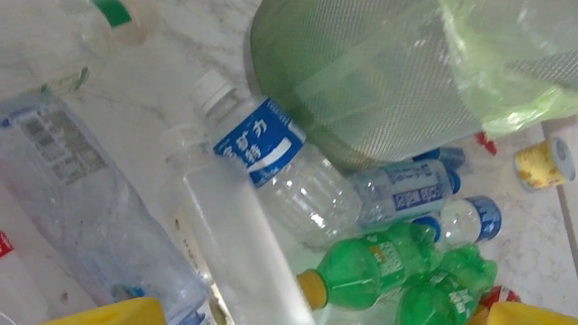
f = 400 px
Operator: Suppose the image is a map with north at the bottom. Is the yellow cap at (310, 282) north of the bottle at (304, 193)?
Robot: yes
Operator: Reading the image from its top edge downward, does the bottle at (304, 193) come before the yellow cap at (310, 282)?
Robot: yes
